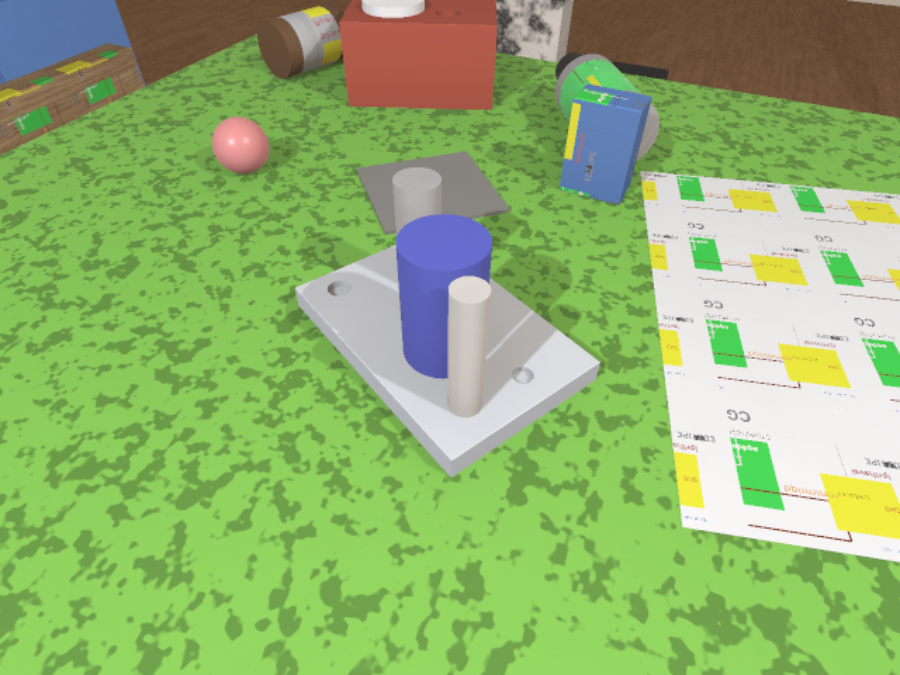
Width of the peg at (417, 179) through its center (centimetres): 2.4
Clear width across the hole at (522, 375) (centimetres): 1.1
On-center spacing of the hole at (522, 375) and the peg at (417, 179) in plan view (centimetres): 9.0
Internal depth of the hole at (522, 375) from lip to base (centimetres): 0.3
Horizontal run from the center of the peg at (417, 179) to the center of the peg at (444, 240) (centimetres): 5.8
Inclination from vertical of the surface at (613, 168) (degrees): 0
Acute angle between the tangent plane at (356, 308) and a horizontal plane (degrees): 0
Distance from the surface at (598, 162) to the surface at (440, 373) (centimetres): 21.3
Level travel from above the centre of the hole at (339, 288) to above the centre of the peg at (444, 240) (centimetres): 7.4
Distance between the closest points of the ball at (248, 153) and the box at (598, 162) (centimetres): 21.6
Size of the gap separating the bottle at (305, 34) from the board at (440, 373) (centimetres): 29.7
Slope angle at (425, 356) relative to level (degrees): 90
